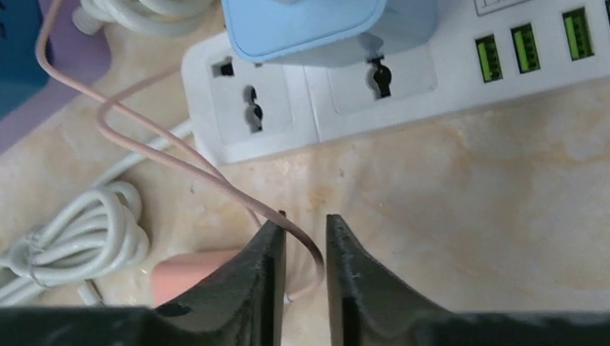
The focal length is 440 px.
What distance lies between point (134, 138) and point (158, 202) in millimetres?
37

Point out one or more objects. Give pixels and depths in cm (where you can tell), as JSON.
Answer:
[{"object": "white power strip", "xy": [498, 48], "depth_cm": 11.8}, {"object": "thin pink cable", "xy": [170, 155]}]

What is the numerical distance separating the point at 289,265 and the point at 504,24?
0.131m

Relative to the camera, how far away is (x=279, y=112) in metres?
0.156

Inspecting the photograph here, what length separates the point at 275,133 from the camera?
15.8cm

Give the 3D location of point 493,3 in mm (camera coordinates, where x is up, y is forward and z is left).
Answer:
(46, 117, -51)

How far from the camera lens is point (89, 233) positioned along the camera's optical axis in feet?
0.781

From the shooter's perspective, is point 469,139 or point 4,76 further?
point 4,76

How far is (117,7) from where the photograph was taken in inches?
6.83

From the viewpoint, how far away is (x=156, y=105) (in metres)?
0.230

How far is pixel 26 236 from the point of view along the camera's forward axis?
0.267 meters

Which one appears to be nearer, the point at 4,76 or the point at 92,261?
the point at 4,76

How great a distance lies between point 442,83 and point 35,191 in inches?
11.03

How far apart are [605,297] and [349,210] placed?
0.092 m

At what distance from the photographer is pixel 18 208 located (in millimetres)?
311

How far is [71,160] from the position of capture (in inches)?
10.76

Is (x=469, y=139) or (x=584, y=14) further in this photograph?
(x=469, y=139)

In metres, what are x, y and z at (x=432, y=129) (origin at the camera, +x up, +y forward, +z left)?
(0.016, 0.160, -0.046)
